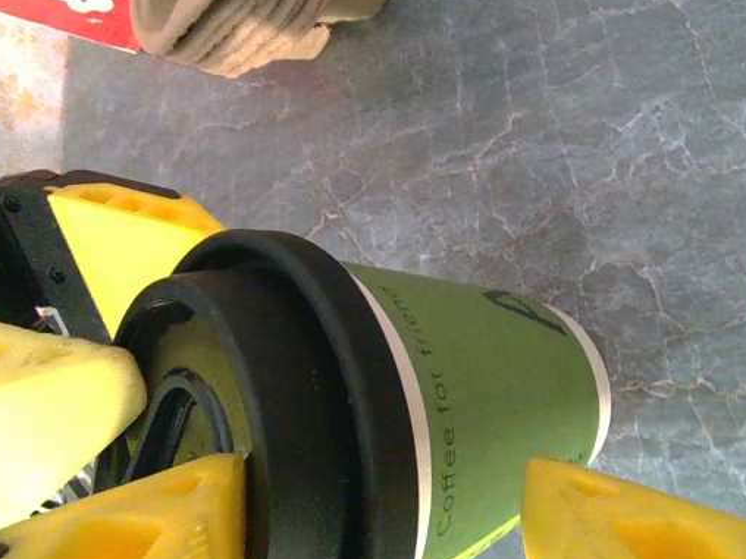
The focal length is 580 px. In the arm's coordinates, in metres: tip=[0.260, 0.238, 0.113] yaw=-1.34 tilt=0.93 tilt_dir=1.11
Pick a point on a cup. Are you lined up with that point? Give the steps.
Cup: pixel (501, 393)
Going straight down, the gripper lands at: (393, 485)
Error right in the picture ~ 0.000 m
Error up in the picture ~ 0.012 m
Picture right, in the arm's axes = (cos(yaw), sin(yaw)) = (cos(-1.34), sin(-1.34)) = (0.229, -0.973)
Picture up, in the arm's axes = (-sin(yaw), cos(yaw)) = (0.973, 0.229)
Move = error right * picture right + error up * picture up = 0.000 * (0.229, -0.973) + 0.012 * (0.973, 0.229) = (0.012, 0.003) m
Target = tip + move = (0.260, 0.238) + (0.012, 0.003) = (0.272, 0.241) m
Distance to move = sqrt(0.012**2 + 0.003**2) = 0.012 m
Lined up (within 0.02 m)? 0.012 < 0.02, so yes
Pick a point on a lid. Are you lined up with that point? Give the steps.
Lid: pixel (297, 421)
Going straight down, the gripper lands at: (393, 485)
Error right in the picture ~ -0.001 m
Error up in the picture ~ 0.013 m
Picture right, in the arm's axes = (cos(yaw), sin(yaw)) = (cos(-1.34), sin(-1.34)) = (0.229, -0.973)
Picture up, in the arm's axes = (-sin(yaw), cos(yaw)) = (0.973, 0.229)
Move = error right * picture right + error up * picture up = -0.001 * (0.229, -0.973) + 0.013 * (0.973, 0.229) = (0.012, 0.004) m
Target = tip + move = (0.260, 0.238) + (0.012, 0.004) = (0.272, 0.242) m
Distance to move = sqrt(0.012**2 + 0.004**2) = 0.013 m
Lined up (within 0.02 m)? 0.013 < 0.02, so yes
